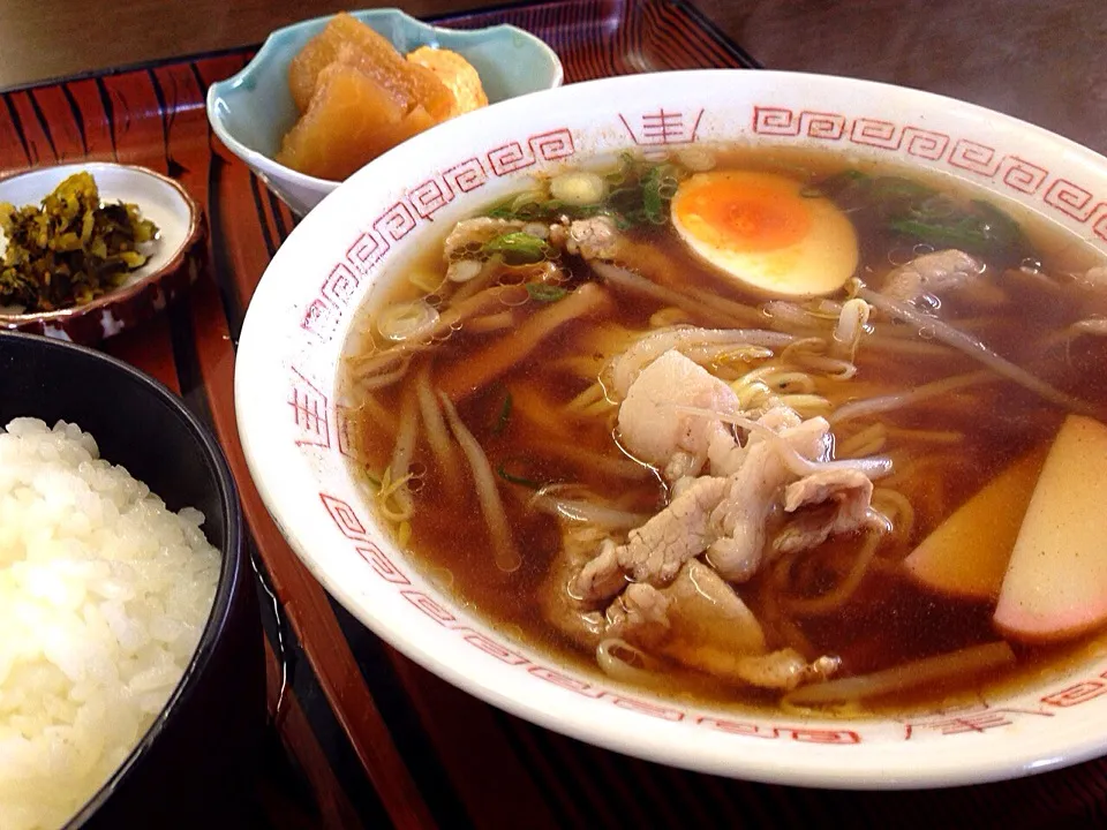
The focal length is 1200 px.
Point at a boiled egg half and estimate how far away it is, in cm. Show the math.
Location: (766, 231)
Edge pixels: (674, 196), (856, 268)
Apparent size = sqrt((856 - 674)^2 + (268 - 196)^2) = 196 px
Physical size ≈ 4.6 cm
Depth = focal length * physical size / apparent size = 1200 * 4.6 / 196 = 28.2 cm
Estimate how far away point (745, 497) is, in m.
0.212
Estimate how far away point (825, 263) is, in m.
0.274
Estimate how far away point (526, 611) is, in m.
0.212
